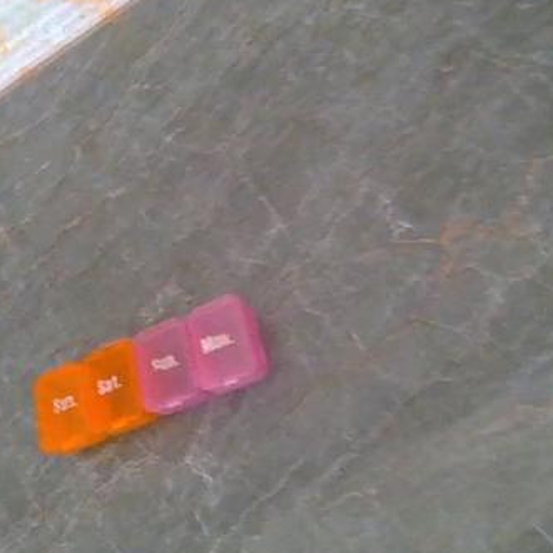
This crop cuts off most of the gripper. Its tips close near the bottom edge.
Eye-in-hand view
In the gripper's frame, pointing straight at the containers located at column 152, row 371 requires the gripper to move down.
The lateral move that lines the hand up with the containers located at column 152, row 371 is 4.9 centimeters to the left.
